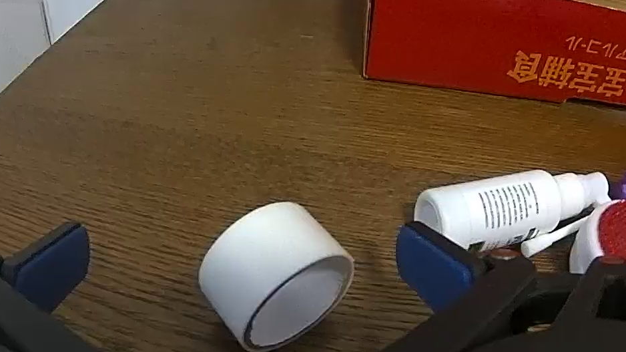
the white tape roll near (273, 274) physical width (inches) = 1.6
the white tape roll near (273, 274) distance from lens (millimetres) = 130
